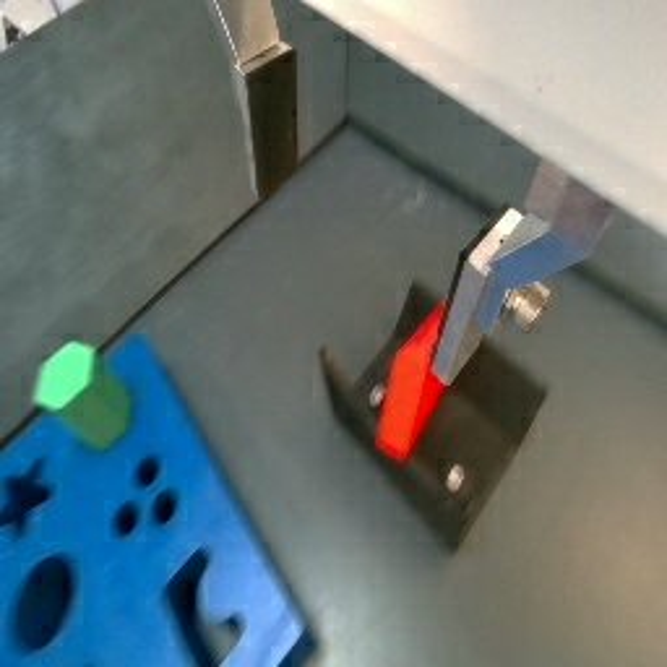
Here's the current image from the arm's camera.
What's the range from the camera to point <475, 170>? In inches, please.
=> 16.1 inches.
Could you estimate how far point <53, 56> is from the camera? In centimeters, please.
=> 37.6 centimeters.
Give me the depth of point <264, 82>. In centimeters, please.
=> 14.1 centimeters.
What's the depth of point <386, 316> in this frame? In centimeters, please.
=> 37.5 centimeters.
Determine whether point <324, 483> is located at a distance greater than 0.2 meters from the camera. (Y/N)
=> Y.
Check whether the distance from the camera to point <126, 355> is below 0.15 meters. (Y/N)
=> N.
